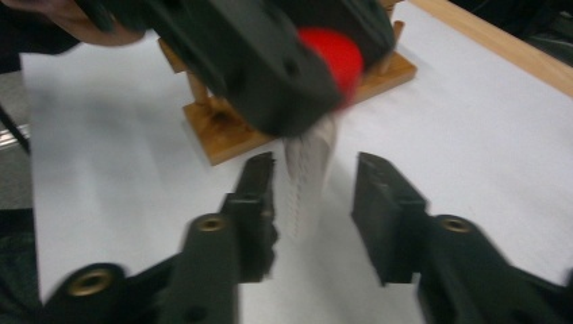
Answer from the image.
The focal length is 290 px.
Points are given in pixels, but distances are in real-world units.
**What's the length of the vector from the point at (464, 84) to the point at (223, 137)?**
I get 26.8 cm.

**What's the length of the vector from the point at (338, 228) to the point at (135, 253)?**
I get 14.6 cm.

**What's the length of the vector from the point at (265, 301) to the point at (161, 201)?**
I get 11.1 cm.

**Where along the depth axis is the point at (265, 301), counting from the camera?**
The depth is 18.9 cm.

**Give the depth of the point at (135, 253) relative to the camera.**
The depth is 20.5 cm.

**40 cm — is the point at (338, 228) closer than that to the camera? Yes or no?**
Yes.

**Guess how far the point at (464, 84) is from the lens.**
About 32.3 cm from the camera.

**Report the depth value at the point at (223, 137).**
It's about 25.2 cm away.

